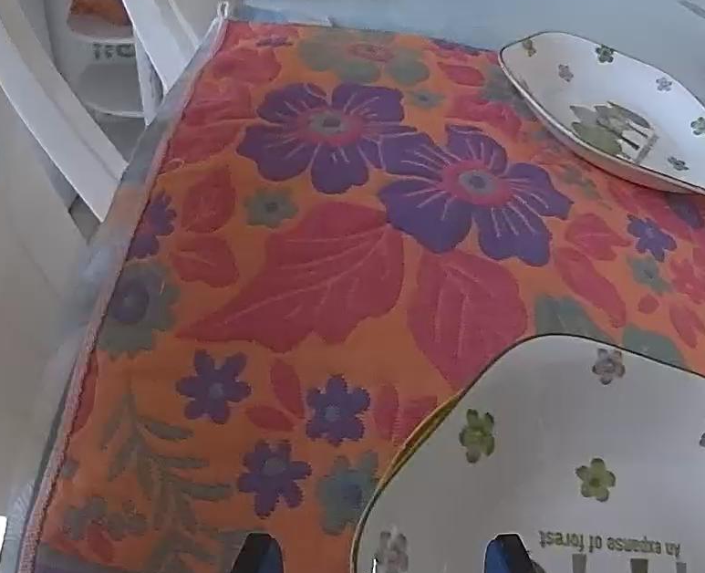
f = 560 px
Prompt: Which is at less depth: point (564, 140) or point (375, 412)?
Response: Point (375, 412).

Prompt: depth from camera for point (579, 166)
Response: 33.0 cm.

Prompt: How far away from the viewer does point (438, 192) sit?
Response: 28.9 cm.

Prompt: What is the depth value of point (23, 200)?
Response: 31.1 cm.

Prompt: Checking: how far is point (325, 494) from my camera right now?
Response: 18.3 cm.

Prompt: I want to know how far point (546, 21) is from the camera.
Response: 52.7 cm.

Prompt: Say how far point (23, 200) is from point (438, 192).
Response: 25.2 cm.

